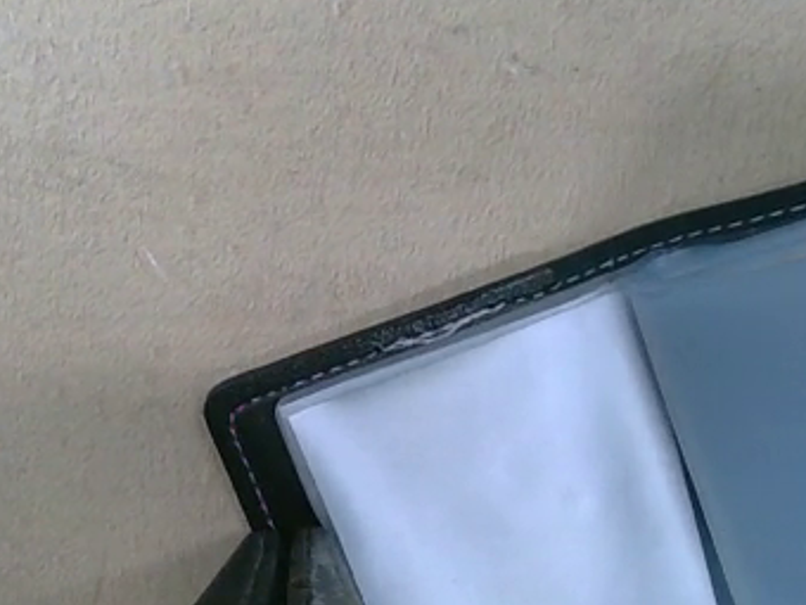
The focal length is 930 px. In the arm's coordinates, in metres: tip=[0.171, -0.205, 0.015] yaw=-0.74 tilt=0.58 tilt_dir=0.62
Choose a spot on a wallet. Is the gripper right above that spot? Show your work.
Wallet: at (733, 470)
Going straight down, the gripper lands at: (282, 537)
Error right in the image ~ 0.066 m
Error up in the image ~ 0.015 m
Image right, in the arm's axes = (cos(yaw), sin(yaw)) = (cos(-0.74), sin(-0.74)) = (0.738, -0.674)
Image up, in the arm's axes = (-sin(yaw), cos(yaw)) = (0.674, 0.738)
Move = error right * image right + error up * image up = 0.066 * (0.738, -0.674) + 0.015 * (0.674, 0.738) = (0.059, -0.033) m
Goal = tip + move = (0.171, -0.205) + (0.059, -0.033) = (0.230, -0.238) m
Distance to move = sqrt(0.059**2 + (-0.033)**2) = 0.068 m
Lined up (within 0.02 m)? 0.068 >= 0.02, so no
